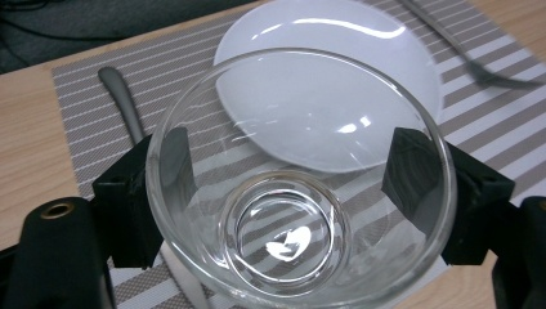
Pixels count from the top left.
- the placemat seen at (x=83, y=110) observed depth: 24 cm
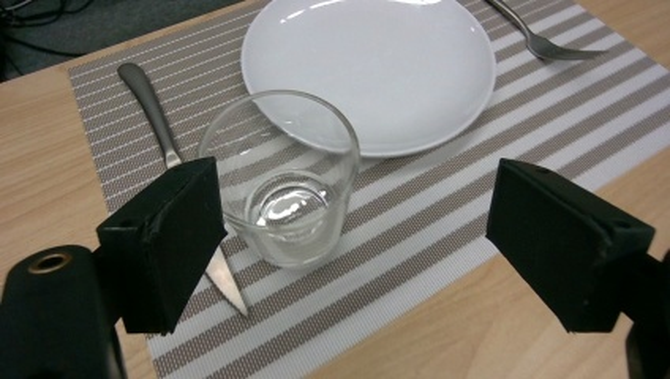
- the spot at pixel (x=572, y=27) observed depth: 31 cm
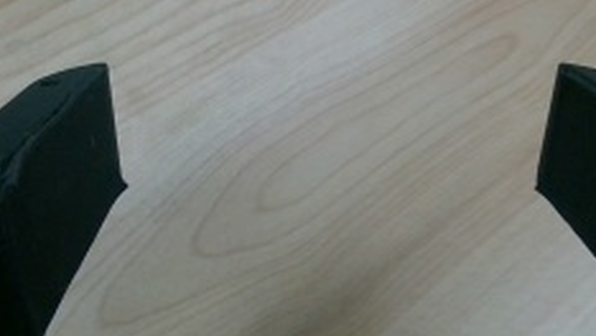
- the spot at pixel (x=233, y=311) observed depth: 15 cm
